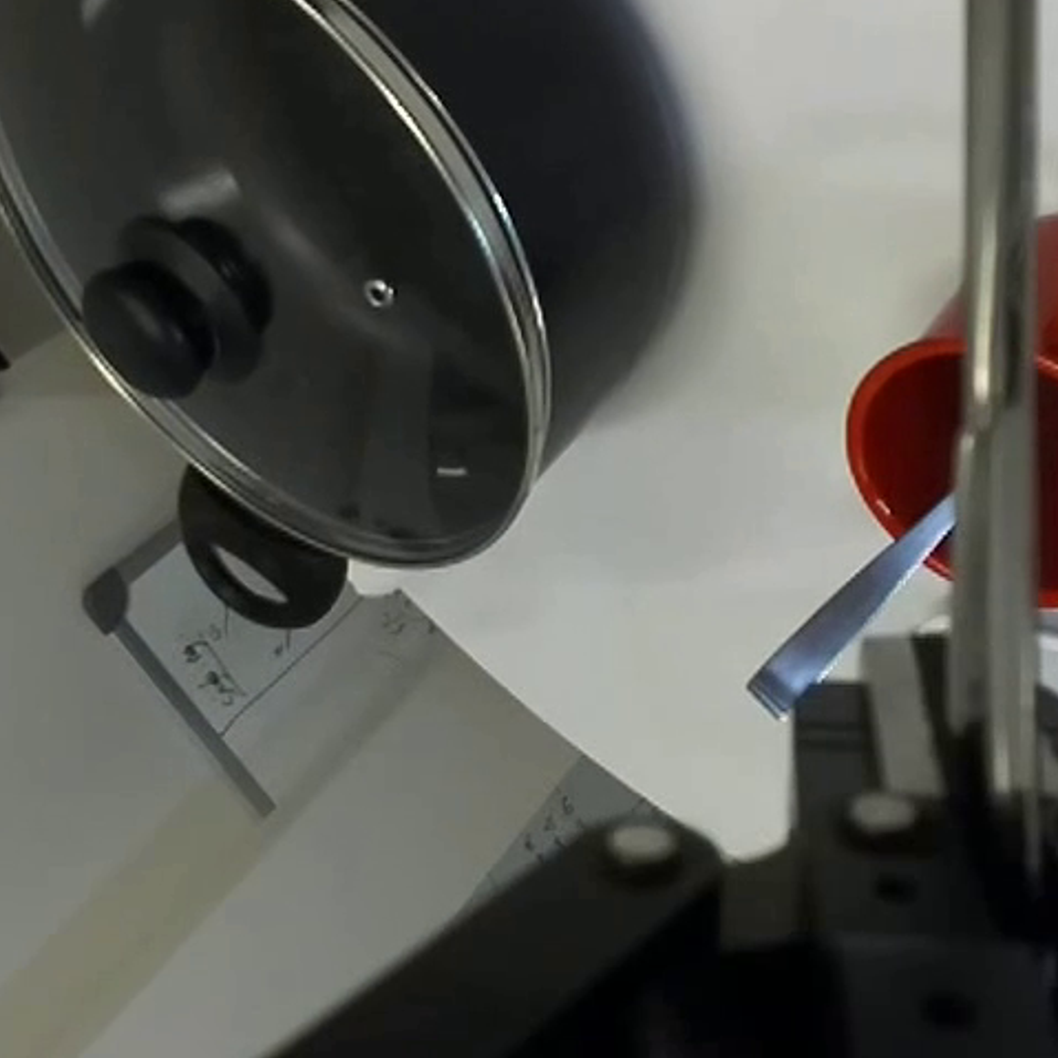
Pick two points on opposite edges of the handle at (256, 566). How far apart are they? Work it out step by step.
Real span ≈ 7.4 cm
Endpoints: (177, 517), (329, 611)
Apparent span = √((329 − 177)² + (611 − 517)²) = 179 px
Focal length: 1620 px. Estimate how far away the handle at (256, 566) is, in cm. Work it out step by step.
Distance = focal length × real span / apparent span = 1620 × 7.4 / 179 = 67.0 cm
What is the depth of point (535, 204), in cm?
45.5
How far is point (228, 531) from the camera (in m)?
0.64
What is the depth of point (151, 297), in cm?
48.6
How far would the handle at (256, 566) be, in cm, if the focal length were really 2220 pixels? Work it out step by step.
Distance = focal length × real span / apparent span = 2220 × 7.4 / 179 = 91.8 cm
